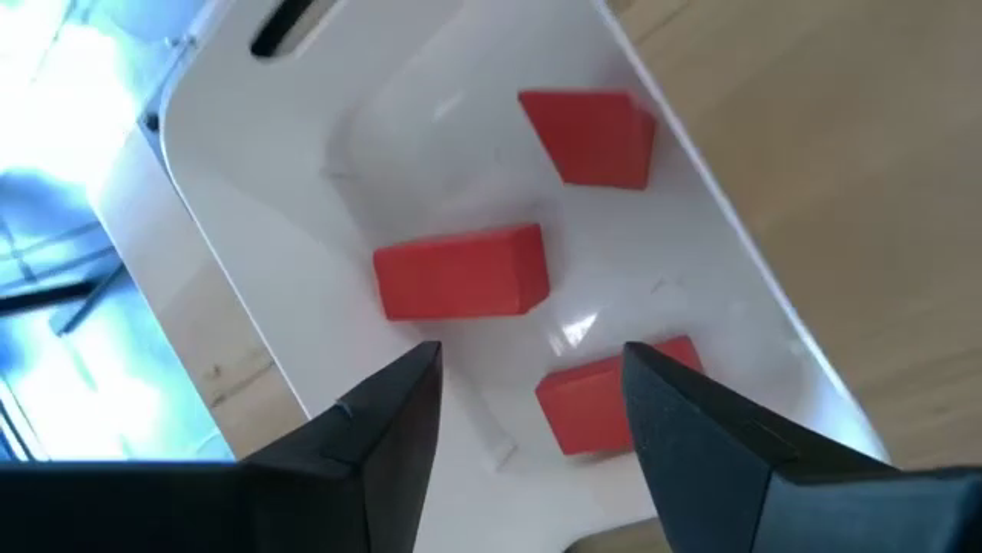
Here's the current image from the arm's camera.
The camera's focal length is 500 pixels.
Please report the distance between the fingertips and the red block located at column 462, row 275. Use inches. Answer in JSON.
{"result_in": 3.1}
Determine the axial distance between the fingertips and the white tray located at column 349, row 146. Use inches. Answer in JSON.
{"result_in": 5.4}
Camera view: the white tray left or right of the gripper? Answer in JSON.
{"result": "left"}
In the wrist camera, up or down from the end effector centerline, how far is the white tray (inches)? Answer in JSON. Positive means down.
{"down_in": -1.4}
